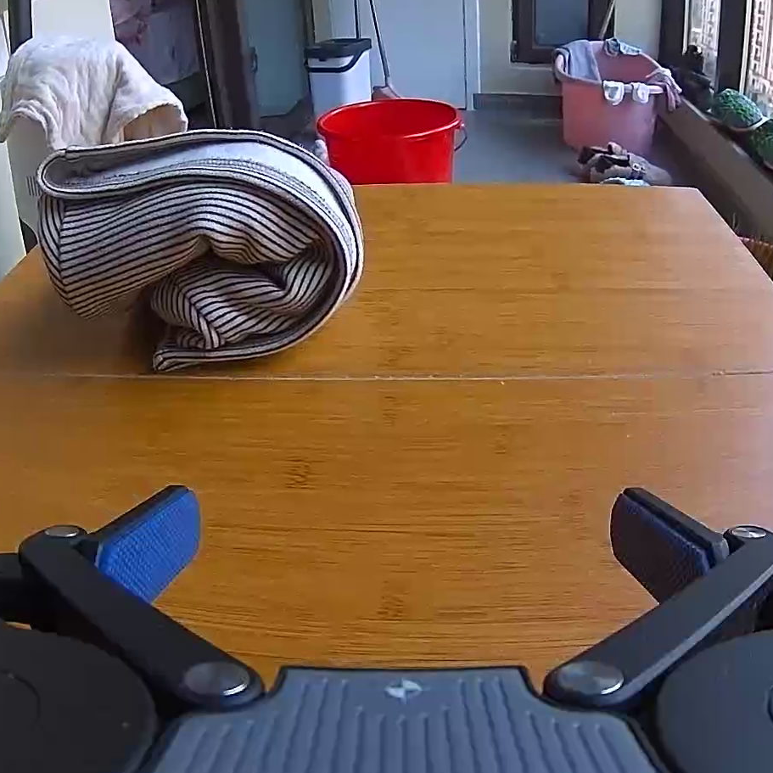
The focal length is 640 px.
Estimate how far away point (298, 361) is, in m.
0.341
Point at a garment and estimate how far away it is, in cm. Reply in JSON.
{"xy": [238, 232], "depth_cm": 29.2}
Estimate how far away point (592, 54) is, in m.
2.181
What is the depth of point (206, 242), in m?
0.296
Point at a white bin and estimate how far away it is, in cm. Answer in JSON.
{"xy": [337, 64], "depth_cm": 202.3}
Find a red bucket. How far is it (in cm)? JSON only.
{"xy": [394, 141], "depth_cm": 131.5}
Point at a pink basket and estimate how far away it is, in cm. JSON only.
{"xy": [591, 121], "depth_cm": 199.5}
